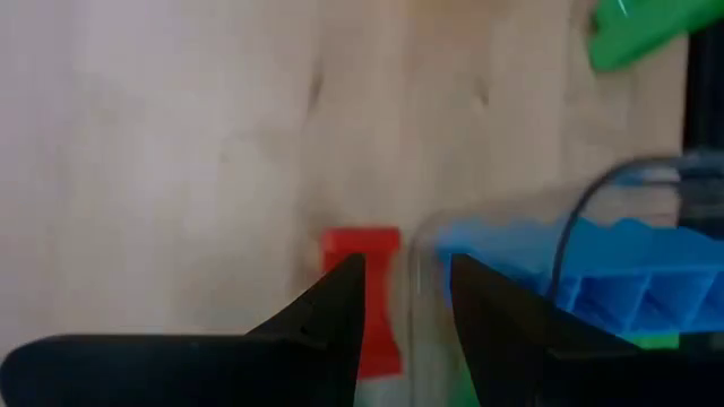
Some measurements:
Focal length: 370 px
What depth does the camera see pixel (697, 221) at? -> Estimated at 22.6 cm.
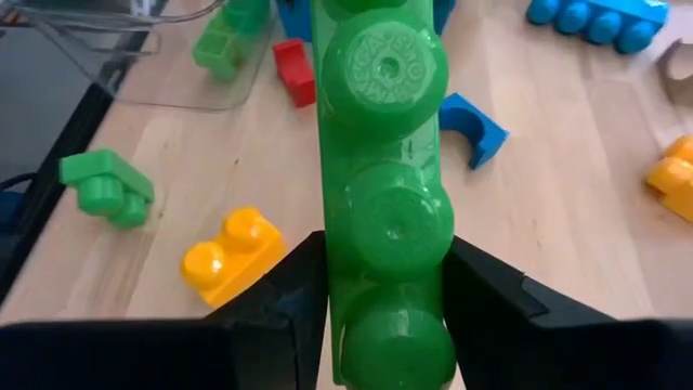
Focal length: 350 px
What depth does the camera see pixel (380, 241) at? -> Estimated at 7.4 cm.
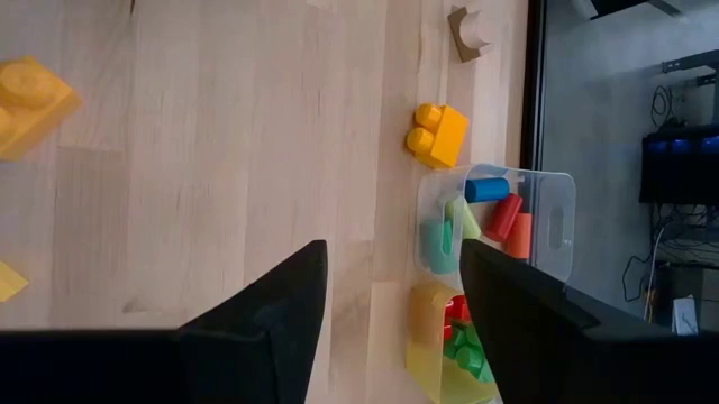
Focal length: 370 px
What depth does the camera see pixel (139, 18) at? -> Estimated at 29.0 cm.
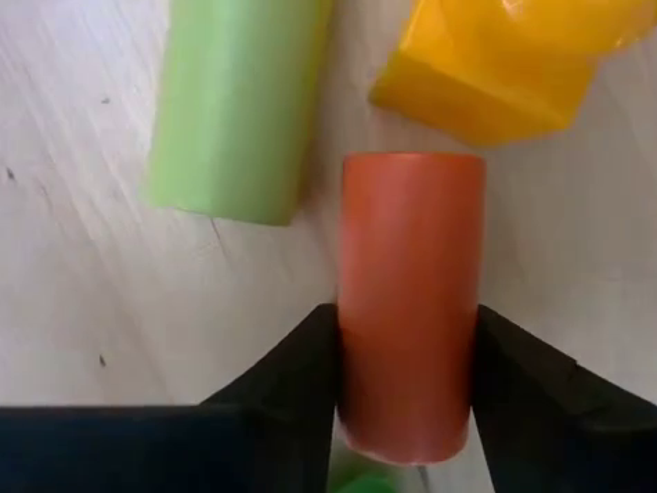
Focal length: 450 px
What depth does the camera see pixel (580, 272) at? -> Estimated at 11.1 cm.
